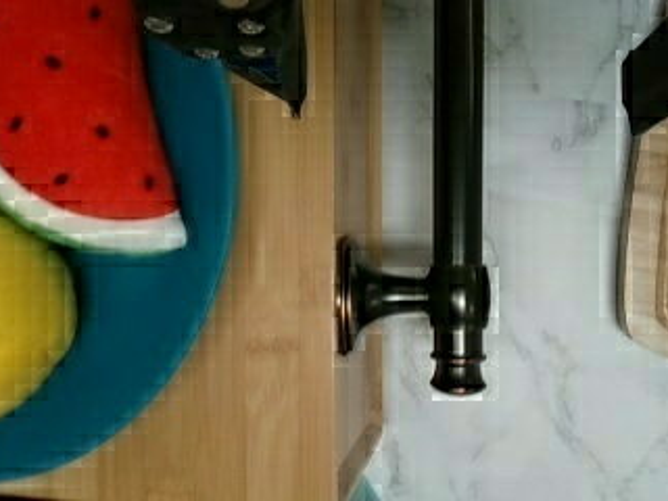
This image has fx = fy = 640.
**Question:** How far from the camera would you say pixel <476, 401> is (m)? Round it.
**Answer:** That's 0.37 meters.

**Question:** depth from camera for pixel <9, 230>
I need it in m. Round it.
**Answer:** 0.22 meters, roughly.

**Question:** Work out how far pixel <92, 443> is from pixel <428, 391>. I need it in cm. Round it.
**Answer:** Somewhere around 19 centimeters.

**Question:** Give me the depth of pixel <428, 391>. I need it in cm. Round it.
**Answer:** It's roughly 37 centimeters from the lens.

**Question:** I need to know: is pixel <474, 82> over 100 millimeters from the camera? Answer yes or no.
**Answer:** Yes.

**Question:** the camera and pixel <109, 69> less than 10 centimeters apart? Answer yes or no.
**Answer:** No.

